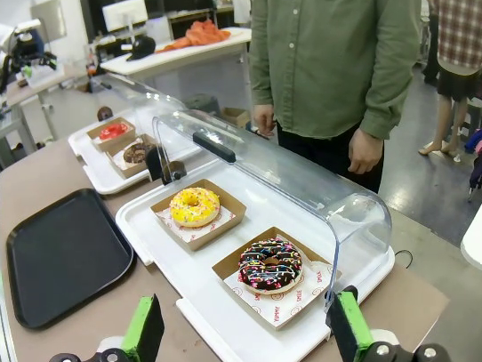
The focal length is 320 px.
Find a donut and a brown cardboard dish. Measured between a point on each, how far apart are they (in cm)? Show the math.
Donut: at (269, 264), depth ≈ 45.5 cm
Brown cardboard dish: at (228, 202), depth ≈ 60.3 cm
Offset across the image ≈ 11.7 cm
Depth offset = 60.3 − 45.5 = 14.8 cm
Distance = √(offset across the image² + depth offset²) = √(11.7² + 14.8²) = 18.9 cm
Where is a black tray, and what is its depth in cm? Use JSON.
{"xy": [69, 253], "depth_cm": 55.0}
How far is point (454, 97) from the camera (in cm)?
176.6
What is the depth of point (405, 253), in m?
1.427
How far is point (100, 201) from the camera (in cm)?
65.7
